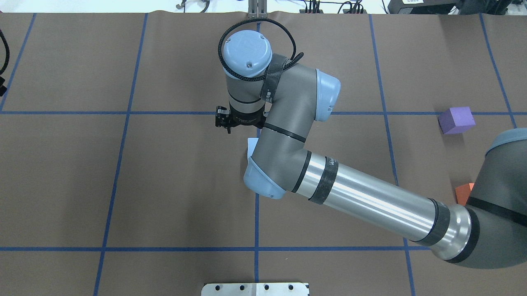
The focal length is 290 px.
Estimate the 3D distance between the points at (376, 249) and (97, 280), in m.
0.723
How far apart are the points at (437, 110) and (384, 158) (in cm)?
24.4
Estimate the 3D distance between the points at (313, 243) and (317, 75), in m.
0.487
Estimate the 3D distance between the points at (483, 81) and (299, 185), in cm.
87.8
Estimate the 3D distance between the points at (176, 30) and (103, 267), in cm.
77.8
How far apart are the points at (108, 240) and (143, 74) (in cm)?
51.7
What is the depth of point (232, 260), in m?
0.748
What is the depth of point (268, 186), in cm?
45.5
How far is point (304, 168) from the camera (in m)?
0.449
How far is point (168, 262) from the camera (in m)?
0.740
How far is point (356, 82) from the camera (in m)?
0.943
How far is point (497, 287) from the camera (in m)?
0.735
